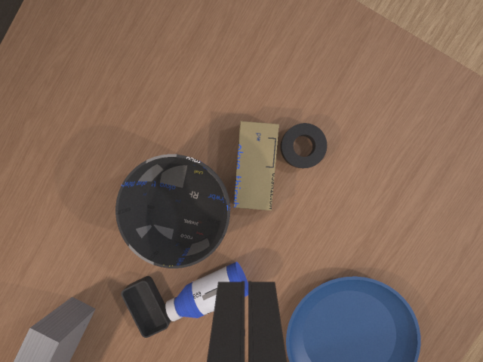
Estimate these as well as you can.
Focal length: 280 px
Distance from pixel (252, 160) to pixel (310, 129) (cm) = 9.5
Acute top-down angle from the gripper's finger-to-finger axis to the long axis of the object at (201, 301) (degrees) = 25
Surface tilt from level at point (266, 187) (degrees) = 0
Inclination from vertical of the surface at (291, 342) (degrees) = 54
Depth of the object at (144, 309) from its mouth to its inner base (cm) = 1.6
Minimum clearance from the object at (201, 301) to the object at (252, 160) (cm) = 8.1
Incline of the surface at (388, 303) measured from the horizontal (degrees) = 24
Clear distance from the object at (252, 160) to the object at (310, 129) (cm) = 0.8
